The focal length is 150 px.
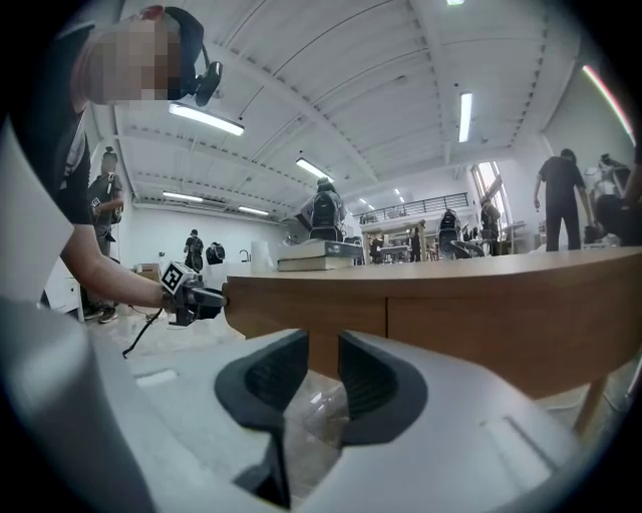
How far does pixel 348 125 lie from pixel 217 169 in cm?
318.8

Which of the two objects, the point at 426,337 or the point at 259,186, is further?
the point at 259,186

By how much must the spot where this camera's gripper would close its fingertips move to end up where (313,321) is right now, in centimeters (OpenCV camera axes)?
(-0.3, 2.4, 6.1)

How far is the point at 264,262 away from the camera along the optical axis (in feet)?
1.578

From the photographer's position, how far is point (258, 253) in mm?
469

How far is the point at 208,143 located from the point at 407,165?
4.700 m

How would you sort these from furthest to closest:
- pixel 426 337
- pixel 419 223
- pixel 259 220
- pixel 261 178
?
pixel 259 220 > pixel 261 178 > pixel 419 223 > pixel 426 337

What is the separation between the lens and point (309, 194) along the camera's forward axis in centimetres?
477.0

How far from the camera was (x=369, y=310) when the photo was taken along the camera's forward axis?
127 mm

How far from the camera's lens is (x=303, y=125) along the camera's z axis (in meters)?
2.183

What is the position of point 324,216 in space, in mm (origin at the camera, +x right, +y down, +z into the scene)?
(26, -473, 1813)

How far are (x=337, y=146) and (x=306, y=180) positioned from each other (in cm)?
156.4

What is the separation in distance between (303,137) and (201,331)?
3332 millimetres

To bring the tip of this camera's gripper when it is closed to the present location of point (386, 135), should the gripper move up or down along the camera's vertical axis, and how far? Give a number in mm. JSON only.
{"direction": "up", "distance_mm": 2464}

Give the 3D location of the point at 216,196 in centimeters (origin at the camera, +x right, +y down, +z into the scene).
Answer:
(-344.6, -190.9, 414.0)

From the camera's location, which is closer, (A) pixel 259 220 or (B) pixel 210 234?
(B) pixel 210 234

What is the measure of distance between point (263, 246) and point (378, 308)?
443mm

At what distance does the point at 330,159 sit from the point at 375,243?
2860 millimetres

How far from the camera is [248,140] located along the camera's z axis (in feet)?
7.736

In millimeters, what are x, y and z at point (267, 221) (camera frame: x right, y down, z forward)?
(-2159, -1322, 5661)

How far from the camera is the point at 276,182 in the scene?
4074 mm

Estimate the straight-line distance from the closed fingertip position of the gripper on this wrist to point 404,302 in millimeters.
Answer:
74

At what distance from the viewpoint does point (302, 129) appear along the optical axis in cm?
228.1

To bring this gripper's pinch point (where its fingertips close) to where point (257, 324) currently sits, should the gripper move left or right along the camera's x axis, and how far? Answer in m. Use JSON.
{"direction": "left", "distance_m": 0.112}

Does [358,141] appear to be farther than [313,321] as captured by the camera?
Yes

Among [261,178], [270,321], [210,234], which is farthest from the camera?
[210,234]

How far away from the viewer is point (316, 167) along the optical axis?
307.6 centimetres
